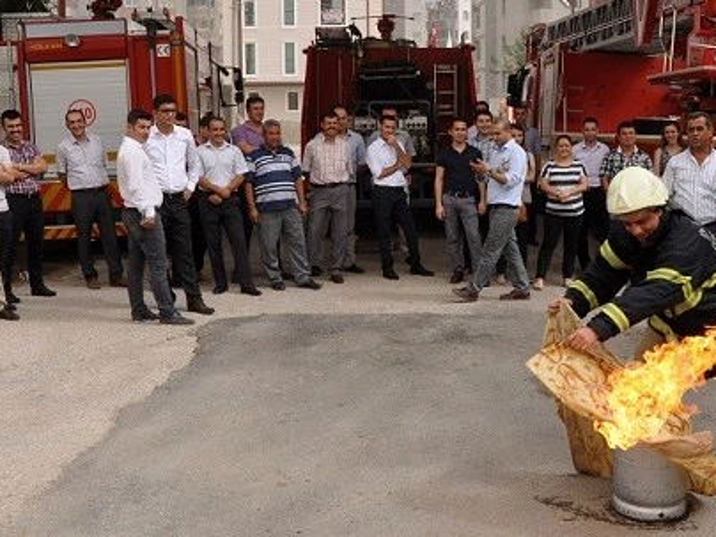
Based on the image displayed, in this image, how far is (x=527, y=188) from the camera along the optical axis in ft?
33.1

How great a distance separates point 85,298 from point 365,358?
3566mm

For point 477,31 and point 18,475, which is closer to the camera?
point 18,475

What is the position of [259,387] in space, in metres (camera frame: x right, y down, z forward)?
(-0.61, 0.73, 6.19)

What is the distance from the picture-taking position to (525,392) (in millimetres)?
5972

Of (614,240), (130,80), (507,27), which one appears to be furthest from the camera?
(507,27)

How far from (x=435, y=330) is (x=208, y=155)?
2.87 metres

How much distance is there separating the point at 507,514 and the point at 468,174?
5450mm

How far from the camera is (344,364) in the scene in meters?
6.71

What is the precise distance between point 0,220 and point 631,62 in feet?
26.4

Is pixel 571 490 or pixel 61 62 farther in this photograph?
pixel 61 62

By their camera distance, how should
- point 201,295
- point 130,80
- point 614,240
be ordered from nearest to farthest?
point 614,240
point 201,295
point 130,80

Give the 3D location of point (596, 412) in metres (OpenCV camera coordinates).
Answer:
(0.94, 0.56, 3.86)

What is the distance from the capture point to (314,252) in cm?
1029

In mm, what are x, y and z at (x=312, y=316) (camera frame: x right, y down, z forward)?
(-373, 397, 8289)

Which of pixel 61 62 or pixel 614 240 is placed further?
pixel 61 62

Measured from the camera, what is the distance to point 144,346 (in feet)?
24.2

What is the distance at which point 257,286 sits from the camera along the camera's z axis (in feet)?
32.3

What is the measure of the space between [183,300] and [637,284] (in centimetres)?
582

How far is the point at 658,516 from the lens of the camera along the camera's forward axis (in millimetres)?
4001

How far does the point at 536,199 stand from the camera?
11.1 meters

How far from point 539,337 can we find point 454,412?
1.96 m

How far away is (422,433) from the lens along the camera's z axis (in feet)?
17.3
